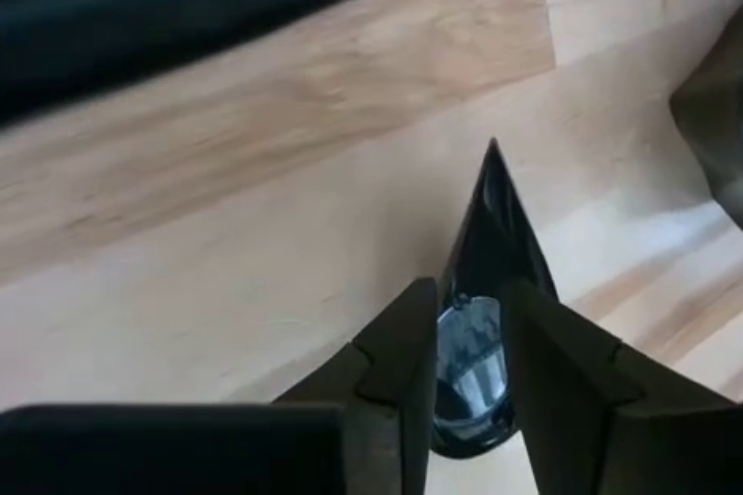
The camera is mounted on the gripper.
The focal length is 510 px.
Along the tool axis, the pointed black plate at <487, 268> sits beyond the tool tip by 2 centimetres.
